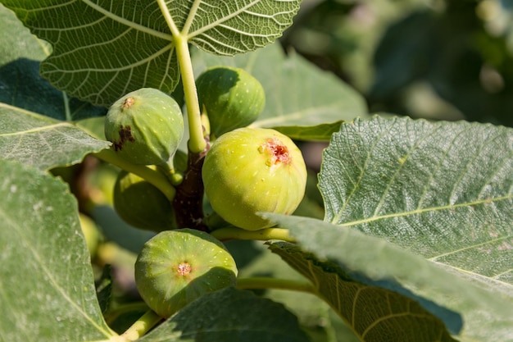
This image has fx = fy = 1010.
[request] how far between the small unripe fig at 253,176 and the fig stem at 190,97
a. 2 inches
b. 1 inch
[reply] a
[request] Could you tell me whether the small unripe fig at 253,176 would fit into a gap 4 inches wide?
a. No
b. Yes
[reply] b
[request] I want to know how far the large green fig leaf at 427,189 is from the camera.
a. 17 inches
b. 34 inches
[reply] a
